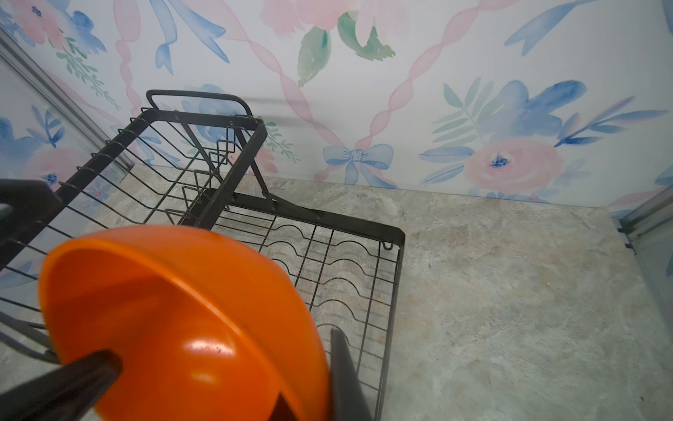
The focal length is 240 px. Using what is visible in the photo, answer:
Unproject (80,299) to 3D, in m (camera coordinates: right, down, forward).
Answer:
(-0.091, 0.032, 0.090)

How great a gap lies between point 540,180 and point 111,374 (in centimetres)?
59.1

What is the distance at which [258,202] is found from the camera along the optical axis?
0.474 metres

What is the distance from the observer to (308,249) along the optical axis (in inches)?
17.51

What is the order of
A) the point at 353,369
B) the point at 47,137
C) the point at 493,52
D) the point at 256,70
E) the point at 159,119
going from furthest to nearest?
the point at 47,137
the point at 256,70
the point at 159,119
the point at 493,52
the point at 353,369

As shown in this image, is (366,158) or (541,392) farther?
(366,158)

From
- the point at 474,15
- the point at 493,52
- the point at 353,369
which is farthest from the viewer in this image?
the point at 493,52

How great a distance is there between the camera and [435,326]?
14.41 inches

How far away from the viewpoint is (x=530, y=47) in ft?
0.947

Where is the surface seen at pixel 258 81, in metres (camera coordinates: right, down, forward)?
(-0.107, -0.212, 0.414)

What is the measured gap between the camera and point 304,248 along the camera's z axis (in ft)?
1.478

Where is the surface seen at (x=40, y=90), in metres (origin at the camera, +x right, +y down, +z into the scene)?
(-0.623, -0.253, 0.524)

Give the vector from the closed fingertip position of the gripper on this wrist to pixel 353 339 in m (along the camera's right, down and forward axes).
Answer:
(0.055, 0.140, 0.275)

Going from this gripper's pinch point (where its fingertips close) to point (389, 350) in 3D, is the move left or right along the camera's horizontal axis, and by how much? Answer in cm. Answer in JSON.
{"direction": "right", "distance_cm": 10.6}

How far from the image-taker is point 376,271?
1.323 feet

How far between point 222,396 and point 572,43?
46.5 cm

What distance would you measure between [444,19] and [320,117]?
22.0 centimetres

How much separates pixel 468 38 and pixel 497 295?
356mm

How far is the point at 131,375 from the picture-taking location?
11.1 cm

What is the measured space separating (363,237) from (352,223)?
0.042 metres

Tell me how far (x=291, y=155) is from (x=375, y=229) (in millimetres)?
249

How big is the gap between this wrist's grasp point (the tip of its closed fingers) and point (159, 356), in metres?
0.081

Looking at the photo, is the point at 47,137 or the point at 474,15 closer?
the point at 474,15

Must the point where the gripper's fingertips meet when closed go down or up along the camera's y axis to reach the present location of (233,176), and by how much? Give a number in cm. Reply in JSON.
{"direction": "up", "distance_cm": 8.5}

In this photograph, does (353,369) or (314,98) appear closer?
(353,369)

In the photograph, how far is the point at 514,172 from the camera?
42.2 centimetres

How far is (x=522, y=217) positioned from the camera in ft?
1.450
